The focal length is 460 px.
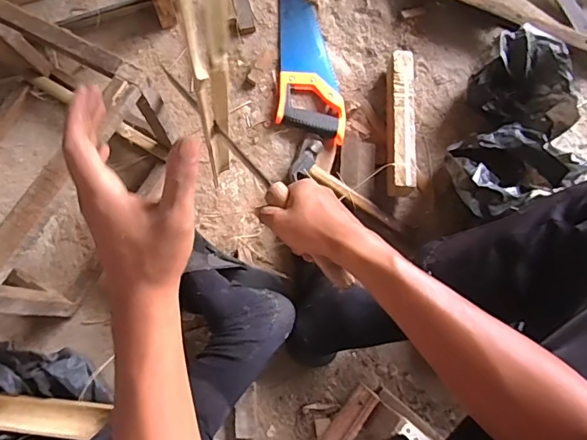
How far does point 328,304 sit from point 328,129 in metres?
0.30

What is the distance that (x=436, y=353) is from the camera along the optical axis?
1.373 ft

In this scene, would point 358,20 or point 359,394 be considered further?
point 358,20

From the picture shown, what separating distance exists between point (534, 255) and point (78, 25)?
0.82m

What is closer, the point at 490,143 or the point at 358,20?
the point at 490,143

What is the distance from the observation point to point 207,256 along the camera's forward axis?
0.67 metres

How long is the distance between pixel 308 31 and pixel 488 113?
353mm

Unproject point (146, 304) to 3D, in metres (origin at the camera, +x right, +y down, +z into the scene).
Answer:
(-0.100, 0.056, 0.316)

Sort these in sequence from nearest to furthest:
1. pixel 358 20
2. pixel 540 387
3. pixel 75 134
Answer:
pixel 75 134, pixel 540 387, pixel 358 20

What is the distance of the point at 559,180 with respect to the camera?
0.67 metres

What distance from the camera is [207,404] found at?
59.7 cm

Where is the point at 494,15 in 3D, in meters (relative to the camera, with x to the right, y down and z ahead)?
(0.372, -0.384, 0.837)

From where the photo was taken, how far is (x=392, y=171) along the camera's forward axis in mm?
765

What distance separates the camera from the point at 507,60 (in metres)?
0.73

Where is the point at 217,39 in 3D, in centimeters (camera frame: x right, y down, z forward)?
(-6.9, -16.3, 39.2)

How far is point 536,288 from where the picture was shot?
1.775ft

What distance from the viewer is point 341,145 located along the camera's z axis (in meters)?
0.80

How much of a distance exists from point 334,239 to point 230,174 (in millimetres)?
373

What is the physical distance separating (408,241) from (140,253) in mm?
555

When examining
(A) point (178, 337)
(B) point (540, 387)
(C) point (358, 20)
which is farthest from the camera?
(C) point (358, 20)

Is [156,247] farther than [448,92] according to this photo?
No

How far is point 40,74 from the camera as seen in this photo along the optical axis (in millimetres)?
758

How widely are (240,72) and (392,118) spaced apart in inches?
11.21
